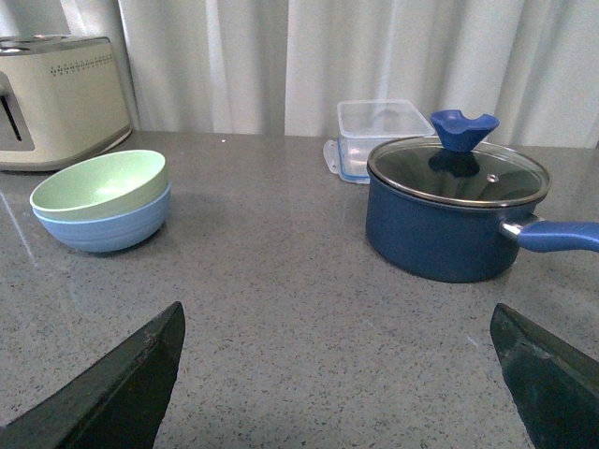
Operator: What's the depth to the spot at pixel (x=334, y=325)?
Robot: Roughly 29.9 centimetres.
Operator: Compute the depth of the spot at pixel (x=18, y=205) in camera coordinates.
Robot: Roughly 49.0 centimetres.
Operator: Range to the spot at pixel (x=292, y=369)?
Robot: Roughly 26.3 centimetres.
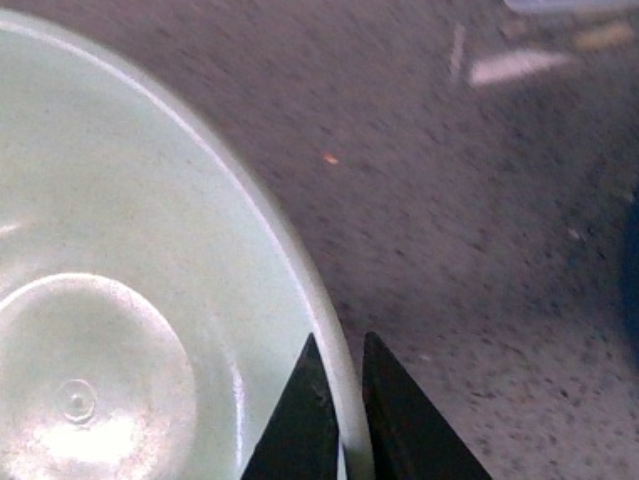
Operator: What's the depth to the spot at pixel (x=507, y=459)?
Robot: Roughly 21.0 centimetres.
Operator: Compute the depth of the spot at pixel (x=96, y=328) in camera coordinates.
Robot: Roughly 14.8 centimetres.
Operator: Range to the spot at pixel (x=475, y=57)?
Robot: Roughly 25.1 centimetres.
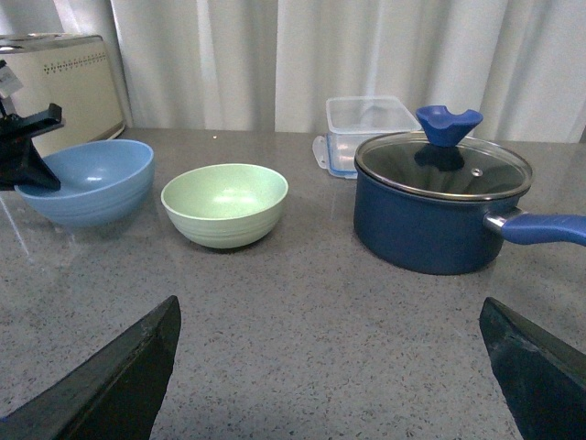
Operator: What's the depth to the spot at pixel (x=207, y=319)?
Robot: Roughly 29.9 centimetres.
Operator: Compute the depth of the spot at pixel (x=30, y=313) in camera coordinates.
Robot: Roughly 30.7 centimetres.
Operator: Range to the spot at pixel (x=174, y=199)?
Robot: Roughly 39.0 centimetres.
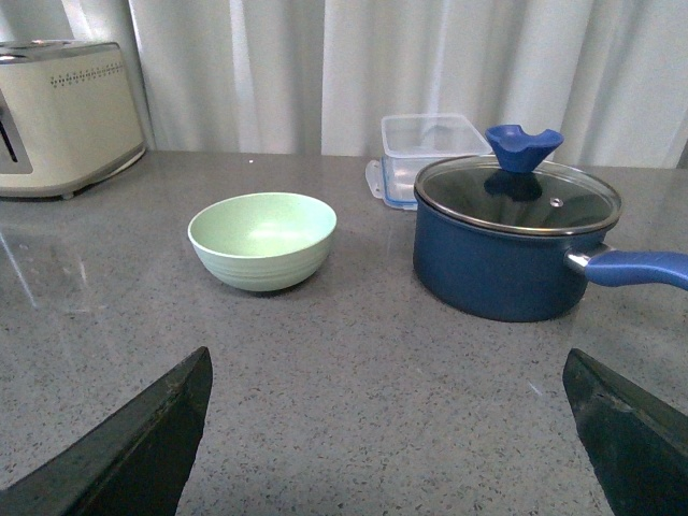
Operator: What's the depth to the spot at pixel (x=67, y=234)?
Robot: Roughly 49.5 centimetres.
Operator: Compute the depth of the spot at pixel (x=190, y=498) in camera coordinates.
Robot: Roughly 22.4 centimetres.
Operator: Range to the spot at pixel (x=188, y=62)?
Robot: Roughly 69.3 centimetres.
